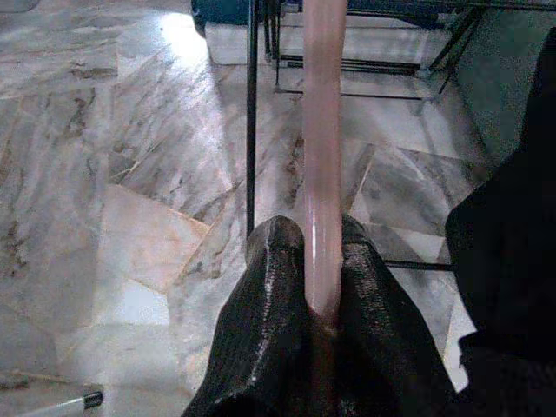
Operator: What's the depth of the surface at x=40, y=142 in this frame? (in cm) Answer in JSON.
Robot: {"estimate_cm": 102.9}
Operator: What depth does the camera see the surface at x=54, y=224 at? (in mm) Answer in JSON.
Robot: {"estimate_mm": 881}
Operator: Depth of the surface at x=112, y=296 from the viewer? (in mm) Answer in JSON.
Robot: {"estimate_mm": 786}
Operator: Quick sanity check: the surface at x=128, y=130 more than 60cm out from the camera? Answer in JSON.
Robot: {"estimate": true}
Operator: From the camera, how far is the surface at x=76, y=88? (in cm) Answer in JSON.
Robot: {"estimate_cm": 117.6}
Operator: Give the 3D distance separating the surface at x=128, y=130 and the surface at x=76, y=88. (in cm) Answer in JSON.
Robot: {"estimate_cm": 29.2}
